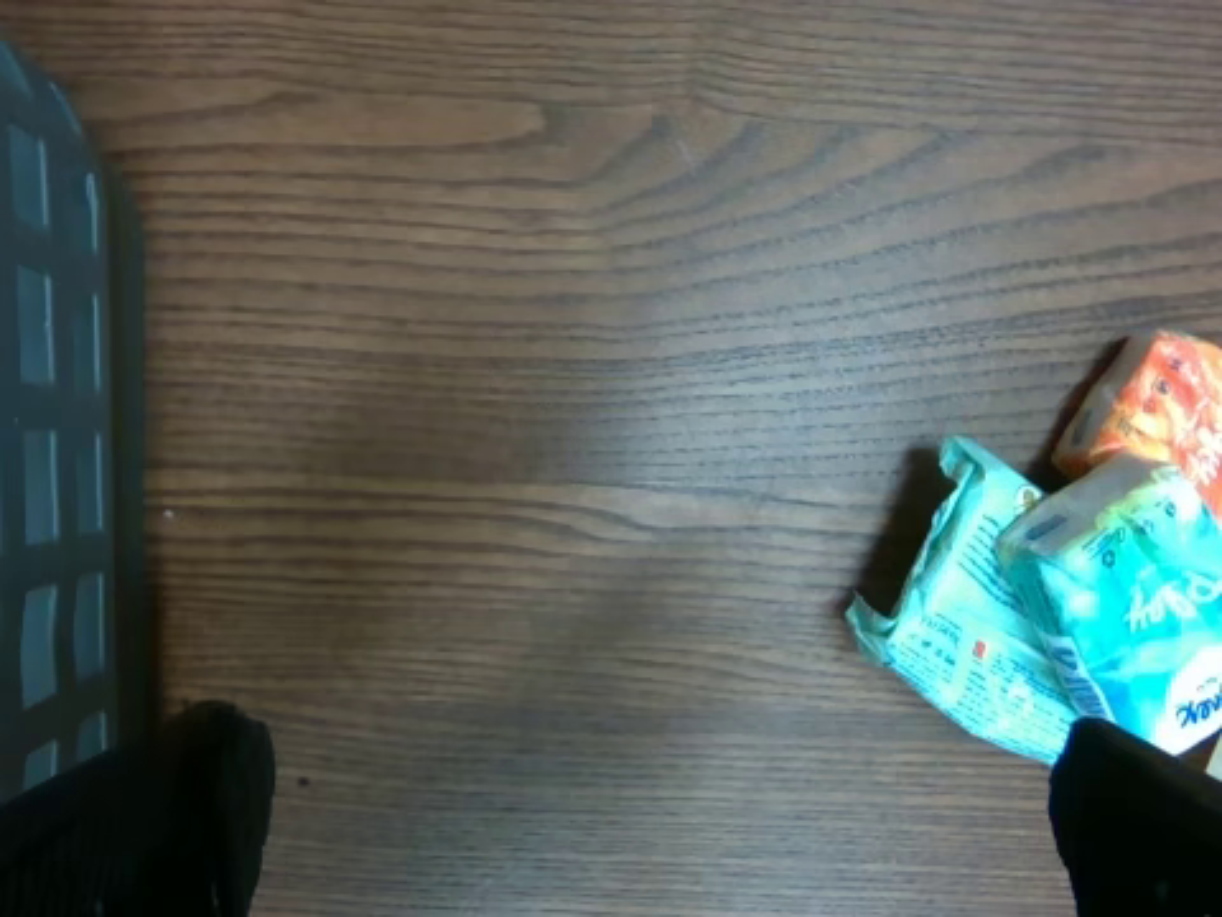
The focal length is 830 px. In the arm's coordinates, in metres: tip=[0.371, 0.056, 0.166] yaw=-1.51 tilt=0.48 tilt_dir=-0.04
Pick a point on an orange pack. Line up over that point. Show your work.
Orange pack: pixel (1179, 408)
Where the gripper would land: (626, 575)
Gap right in the image ≈ 0.168 m
Gap up in the image ≈ 0.054 m
Image right, in the arm's axes = (cos(yaw), sin(yaw)) = (cos(-1.51), sin(-1.51)) = (0.061, -0.998)
Image up, in the arm's axes = (-sin(yaw), cos(yaw)) = (0.998, 0.061)
Move = gap right × image right + gap up × image up = 0.168 × (0.061, -0.998) + 0.054 × (0.998, 0.061) = (0.064, -0.164) m
Goal = tip + move = (0.371, 0.056) + (0.064, -0.164) = (0.435, -0.108) m
Distance to move = √(0.064² + (-0.164)²) = 0.176 m
Lined up before the move (within 0.02 m)? 0.176 ≥ 0.02, so no
